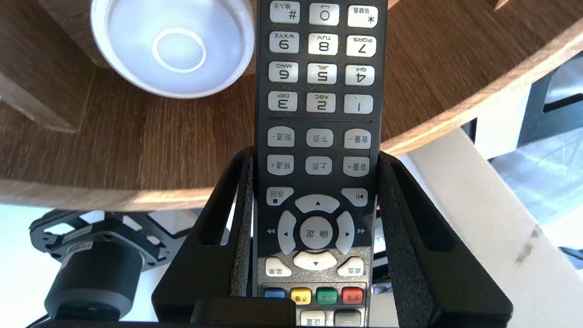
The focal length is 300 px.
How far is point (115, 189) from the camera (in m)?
0.171
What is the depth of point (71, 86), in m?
0.183
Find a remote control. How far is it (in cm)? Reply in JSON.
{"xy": [320, 37], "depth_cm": 10.8}
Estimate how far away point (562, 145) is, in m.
0.563
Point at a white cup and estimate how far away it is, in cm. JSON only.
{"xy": [176, 43], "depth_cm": 15.0}
